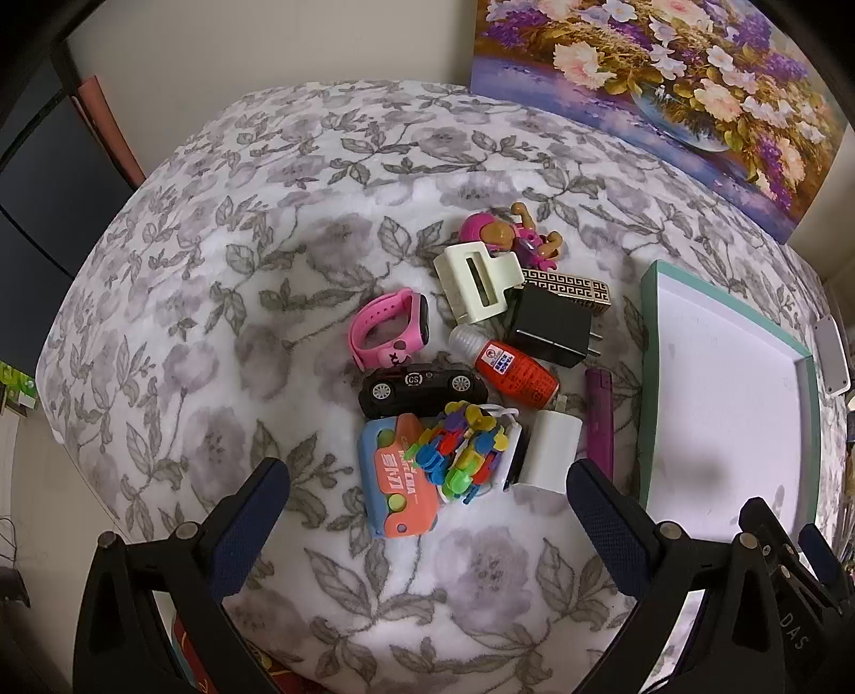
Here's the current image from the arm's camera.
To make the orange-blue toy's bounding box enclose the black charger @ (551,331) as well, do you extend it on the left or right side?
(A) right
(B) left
A
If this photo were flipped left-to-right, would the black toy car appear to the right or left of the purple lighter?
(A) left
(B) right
B
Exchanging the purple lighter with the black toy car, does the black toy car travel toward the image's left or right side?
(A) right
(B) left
A
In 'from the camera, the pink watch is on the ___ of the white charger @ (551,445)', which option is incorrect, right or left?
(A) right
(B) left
A
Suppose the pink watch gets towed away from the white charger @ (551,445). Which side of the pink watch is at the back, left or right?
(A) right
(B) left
A
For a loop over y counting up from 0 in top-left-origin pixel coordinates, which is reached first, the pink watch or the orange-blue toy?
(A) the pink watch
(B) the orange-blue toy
A
